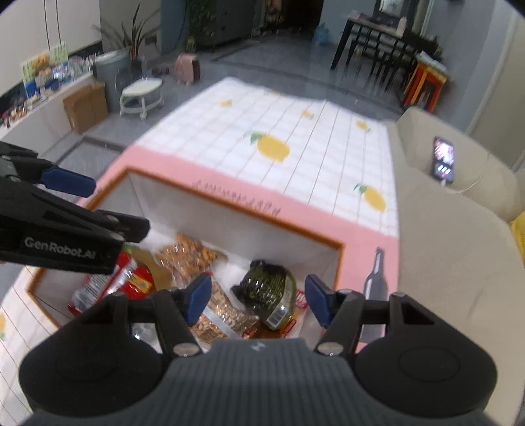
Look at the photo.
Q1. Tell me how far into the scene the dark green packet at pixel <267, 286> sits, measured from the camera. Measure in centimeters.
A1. 29.4 centimeters from the camera.

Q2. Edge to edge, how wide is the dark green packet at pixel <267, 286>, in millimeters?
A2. Best guess: 77 millimeters.

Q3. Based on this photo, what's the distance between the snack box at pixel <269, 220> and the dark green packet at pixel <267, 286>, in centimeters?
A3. That's roughly 8.8 centimeters.

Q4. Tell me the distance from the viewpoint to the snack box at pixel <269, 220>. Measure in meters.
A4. 0.259 meters.

